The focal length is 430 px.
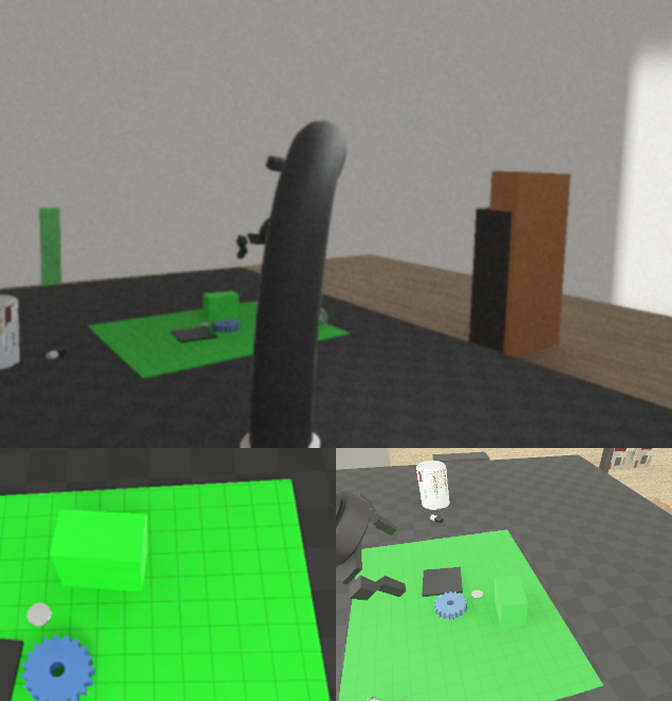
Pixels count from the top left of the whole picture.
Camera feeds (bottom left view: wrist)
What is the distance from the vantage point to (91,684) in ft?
1.04

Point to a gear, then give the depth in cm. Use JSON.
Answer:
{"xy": [61, 685], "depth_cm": 30.9}

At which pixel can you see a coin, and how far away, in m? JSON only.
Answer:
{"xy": [39, 614], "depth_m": 0.347}

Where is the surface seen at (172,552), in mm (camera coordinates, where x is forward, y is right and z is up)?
(379, 2, 18)

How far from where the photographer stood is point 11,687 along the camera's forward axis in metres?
0.32

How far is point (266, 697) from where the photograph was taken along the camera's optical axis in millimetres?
324

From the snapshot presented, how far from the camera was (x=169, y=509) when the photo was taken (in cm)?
40.0

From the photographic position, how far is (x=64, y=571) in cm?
33.8

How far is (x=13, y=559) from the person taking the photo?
373 millimetres

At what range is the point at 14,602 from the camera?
353mm

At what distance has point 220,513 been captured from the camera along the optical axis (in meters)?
0.40

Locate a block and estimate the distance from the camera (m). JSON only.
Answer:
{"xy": [100, 549], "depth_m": 0.320}
